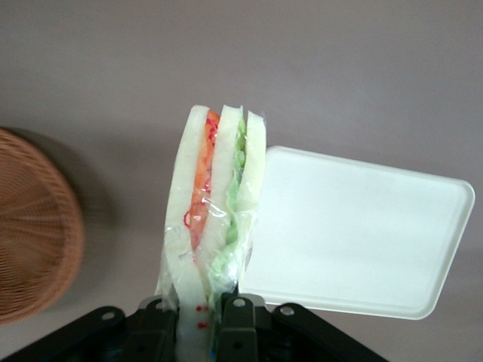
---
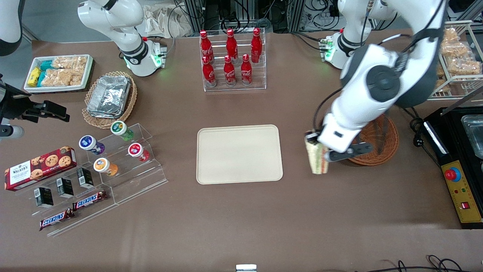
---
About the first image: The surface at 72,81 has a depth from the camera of 40.1 cm.
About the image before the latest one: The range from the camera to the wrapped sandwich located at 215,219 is 12.6 cm.
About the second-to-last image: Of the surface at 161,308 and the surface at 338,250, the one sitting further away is the surface at 338,250.
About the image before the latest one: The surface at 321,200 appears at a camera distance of 46.7 cm.
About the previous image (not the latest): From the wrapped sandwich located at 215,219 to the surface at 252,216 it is 1.9 cm.
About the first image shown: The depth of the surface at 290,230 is 47.4 cm.
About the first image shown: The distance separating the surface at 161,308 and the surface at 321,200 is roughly 38.8 cm.
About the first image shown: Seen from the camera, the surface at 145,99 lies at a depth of 41.4 cm.
